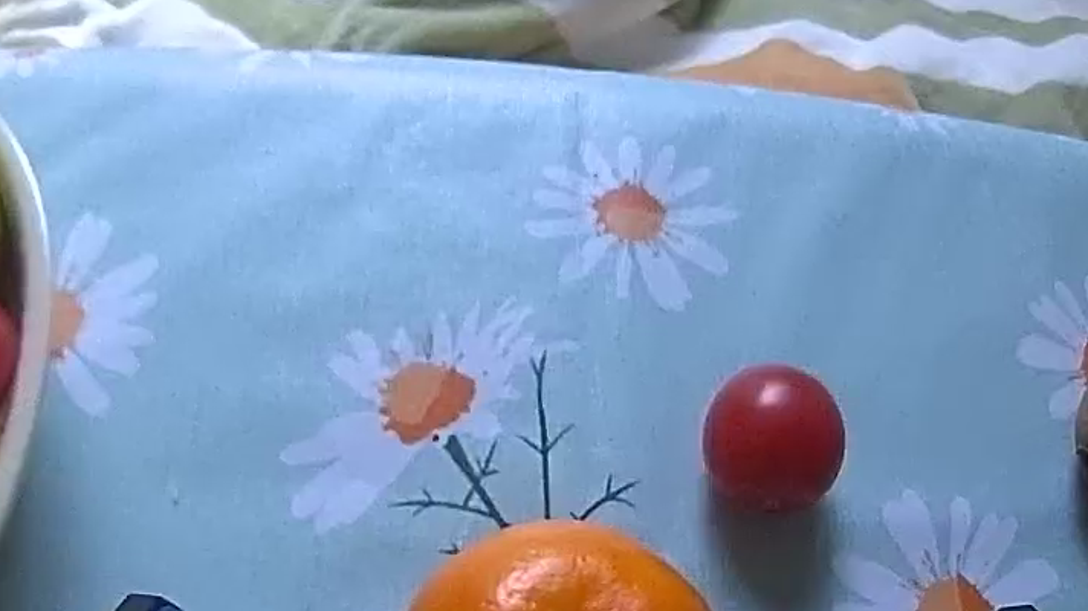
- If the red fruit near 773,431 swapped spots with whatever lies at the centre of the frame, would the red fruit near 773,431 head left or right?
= left
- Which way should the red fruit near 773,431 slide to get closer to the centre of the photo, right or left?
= left
